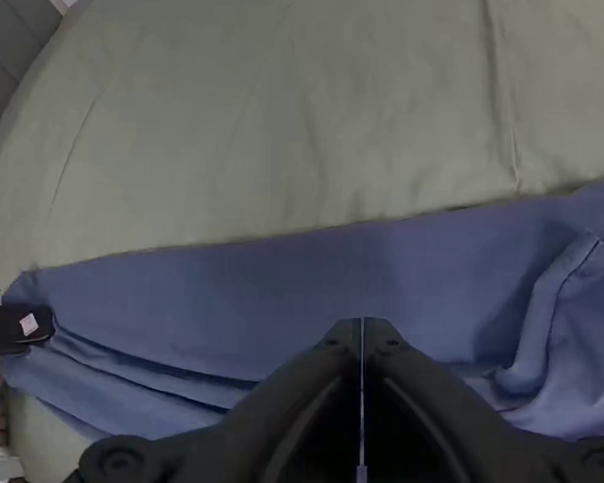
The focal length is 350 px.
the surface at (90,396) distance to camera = 25.4 cm.
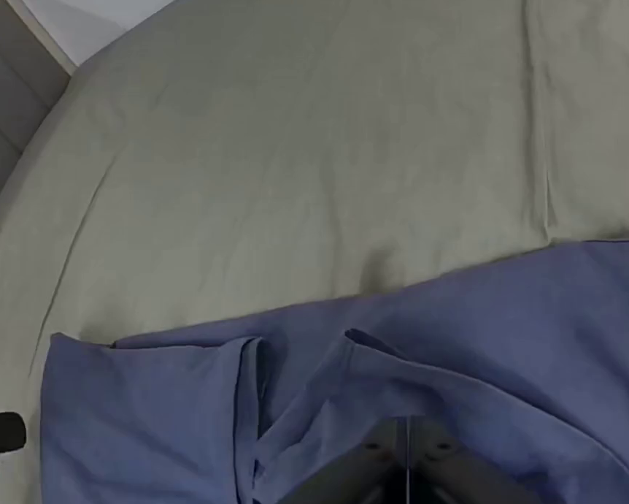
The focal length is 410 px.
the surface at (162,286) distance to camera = 33.4 cm.
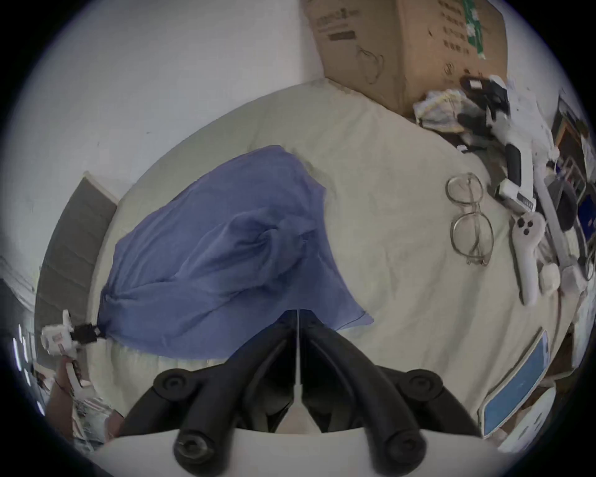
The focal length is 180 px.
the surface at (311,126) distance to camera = 35.1 cm.
